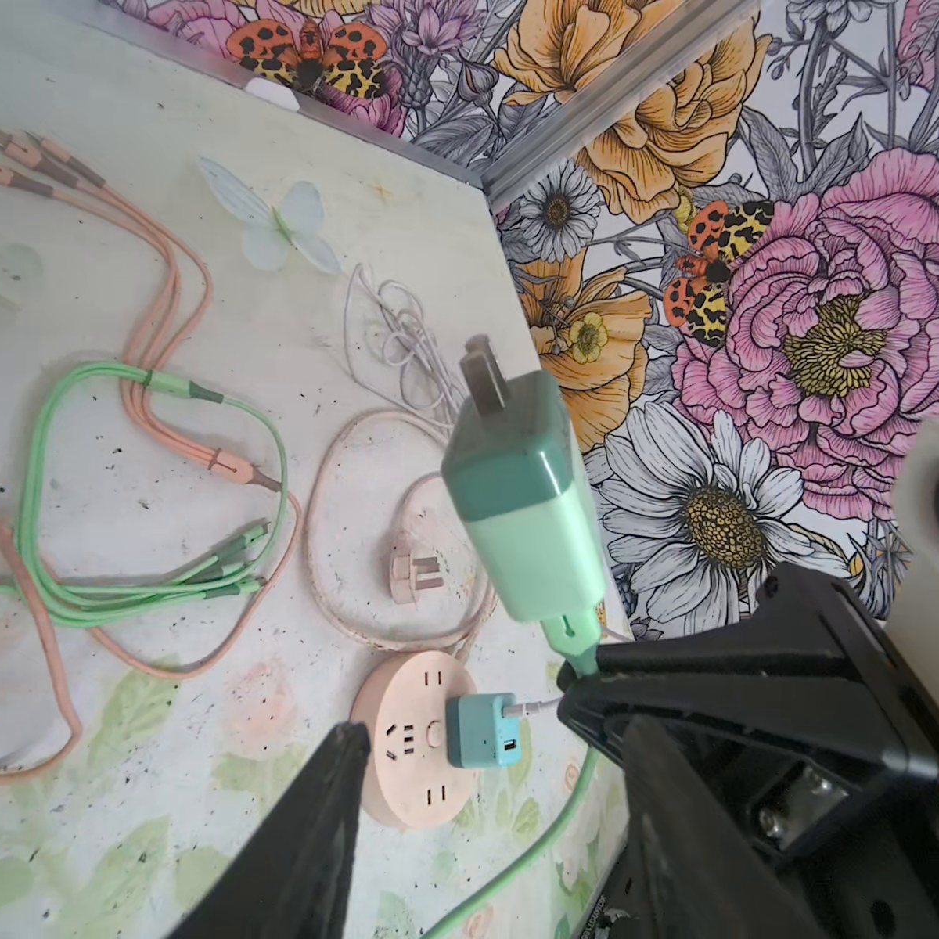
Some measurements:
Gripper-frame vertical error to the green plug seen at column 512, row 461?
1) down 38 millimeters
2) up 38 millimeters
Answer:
2)
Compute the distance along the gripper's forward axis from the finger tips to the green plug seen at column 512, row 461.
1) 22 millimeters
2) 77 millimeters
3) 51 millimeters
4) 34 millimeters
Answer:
4)
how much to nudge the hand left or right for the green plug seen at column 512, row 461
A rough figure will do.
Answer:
Right 4 millimeters.
